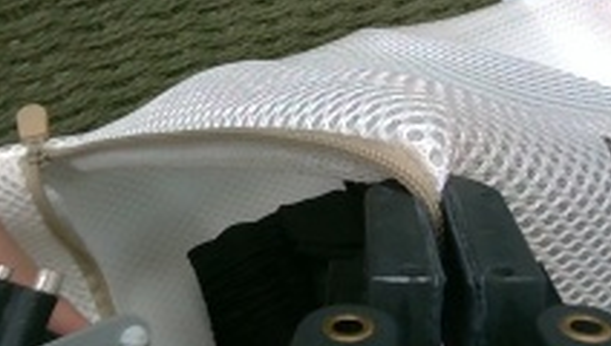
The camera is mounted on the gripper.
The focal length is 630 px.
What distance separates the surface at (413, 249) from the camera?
Around 8.5 centimeters
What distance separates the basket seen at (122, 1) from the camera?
Around 25.5 centimeters
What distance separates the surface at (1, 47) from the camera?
Around 24.5 centimeters
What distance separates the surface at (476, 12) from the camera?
Around 35.5 centimeters
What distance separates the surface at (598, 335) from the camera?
Around 6.5 centimeters
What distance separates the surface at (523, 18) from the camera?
Around 35.0 centimeters
